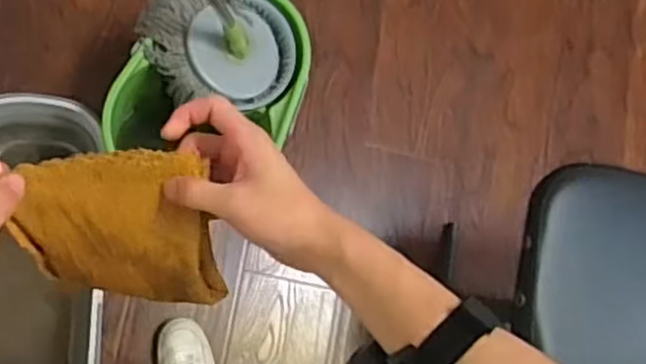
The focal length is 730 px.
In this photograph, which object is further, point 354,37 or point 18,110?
point 354,37

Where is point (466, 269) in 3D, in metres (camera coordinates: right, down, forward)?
(0.293, 0.182, 1.554)

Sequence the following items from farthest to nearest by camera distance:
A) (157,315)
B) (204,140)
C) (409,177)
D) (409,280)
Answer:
1. (409,177)
2. (157,315)
3. (204,140)
4. (409,280)

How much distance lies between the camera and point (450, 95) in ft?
5.251

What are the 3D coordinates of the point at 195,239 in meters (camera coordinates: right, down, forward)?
(-0.084, 0.038, 0.480)

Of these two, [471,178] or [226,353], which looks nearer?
[226,353]

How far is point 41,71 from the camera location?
4.529 ft

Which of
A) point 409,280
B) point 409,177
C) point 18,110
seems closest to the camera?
point 409,280

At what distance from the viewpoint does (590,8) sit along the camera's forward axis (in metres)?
1.729

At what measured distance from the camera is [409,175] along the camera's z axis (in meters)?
1.540

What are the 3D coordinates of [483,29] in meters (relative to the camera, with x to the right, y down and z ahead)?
(0.345, -0.332, 1.668)

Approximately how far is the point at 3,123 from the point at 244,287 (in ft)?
1.738

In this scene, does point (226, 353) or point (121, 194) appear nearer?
point (121, 194)

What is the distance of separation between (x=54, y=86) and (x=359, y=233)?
1104 millimetres

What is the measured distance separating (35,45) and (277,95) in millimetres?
524

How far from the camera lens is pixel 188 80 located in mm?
1142

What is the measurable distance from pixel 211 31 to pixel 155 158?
28.91 inches

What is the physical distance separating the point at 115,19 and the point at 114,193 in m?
1.046

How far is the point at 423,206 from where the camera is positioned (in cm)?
154.3

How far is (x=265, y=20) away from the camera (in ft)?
3.997

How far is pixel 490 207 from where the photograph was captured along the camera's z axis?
1589mm

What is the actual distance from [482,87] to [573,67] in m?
0.220

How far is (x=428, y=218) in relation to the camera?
1.542 m
